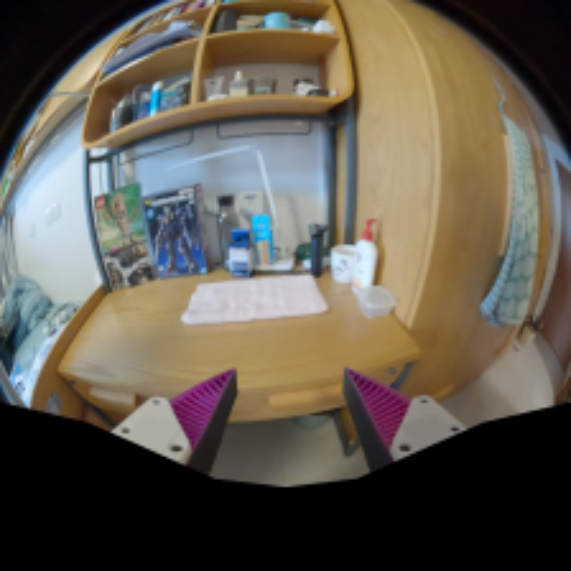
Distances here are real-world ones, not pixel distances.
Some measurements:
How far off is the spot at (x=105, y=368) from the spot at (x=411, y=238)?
around 73.7 cm
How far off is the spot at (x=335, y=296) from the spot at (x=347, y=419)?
around 59.7 cm
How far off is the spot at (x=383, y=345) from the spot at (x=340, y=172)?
around 61.2 cm
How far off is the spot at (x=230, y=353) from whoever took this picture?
around 42.3 cm
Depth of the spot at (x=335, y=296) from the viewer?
around 58.9 cm
